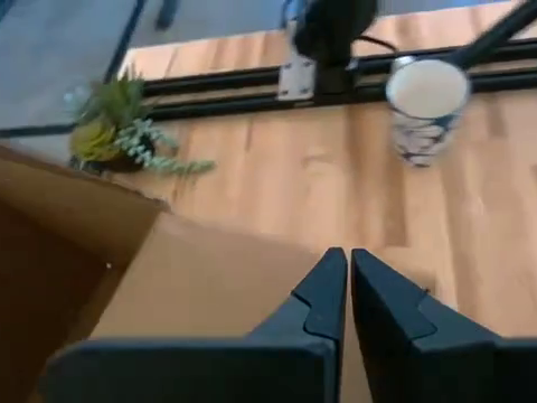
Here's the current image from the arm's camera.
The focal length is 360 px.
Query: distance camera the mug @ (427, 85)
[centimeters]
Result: 37.6 cm
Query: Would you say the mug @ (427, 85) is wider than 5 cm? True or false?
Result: True
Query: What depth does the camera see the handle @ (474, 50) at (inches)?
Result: 17.0 in
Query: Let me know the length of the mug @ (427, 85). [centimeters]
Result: 11.2 cm
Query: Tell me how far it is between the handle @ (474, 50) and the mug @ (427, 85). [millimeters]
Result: 109 mm
